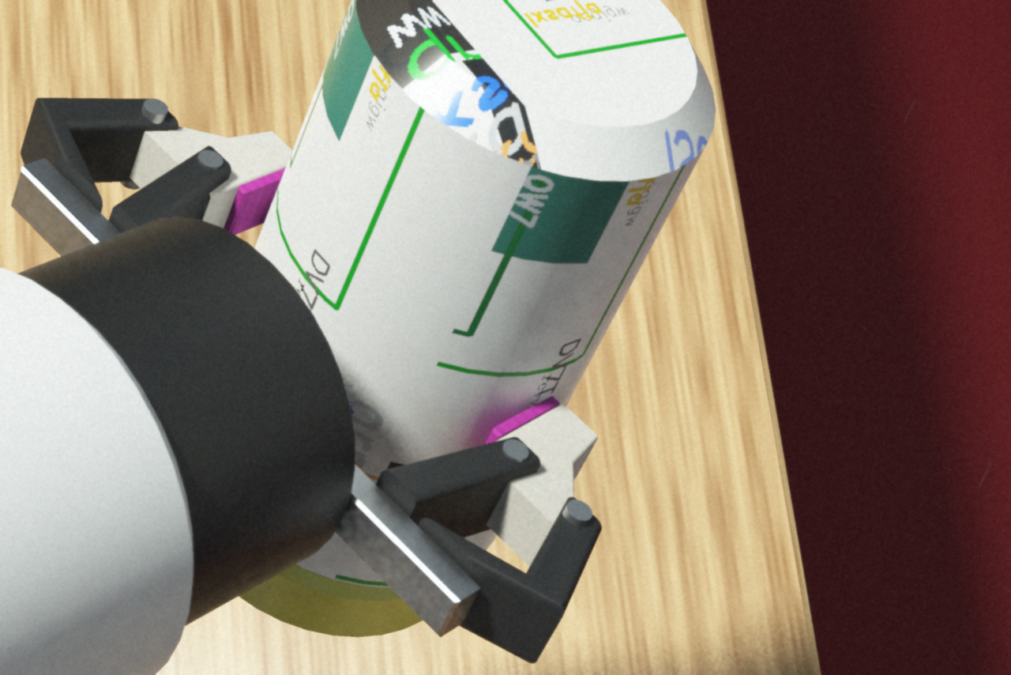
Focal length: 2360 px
Query: dist the jar at (471, 228) to pixel (671, 397)?
Result: 298 mm
Query: Is it the case that pixel (292, 470) is closer to the camera than pixel (671, 397)?
Result: yes
Query: Is pixel (465, 328) less than 200 mm from the camera?
Result: no
Query: How far does the jar at (471, 228) lie from the point of view of this shot?
Result: 373 mm
Query: What's the camera depth reading for pixel (253, 236)?
Result: 690 mm
